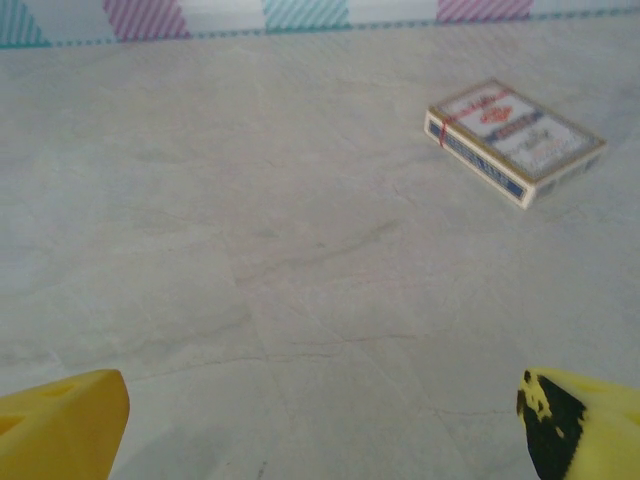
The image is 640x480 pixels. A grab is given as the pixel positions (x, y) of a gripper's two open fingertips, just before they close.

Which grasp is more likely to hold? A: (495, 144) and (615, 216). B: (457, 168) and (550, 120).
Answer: B

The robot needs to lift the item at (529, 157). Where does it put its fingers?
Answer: [[484, 188], [614, 165]]

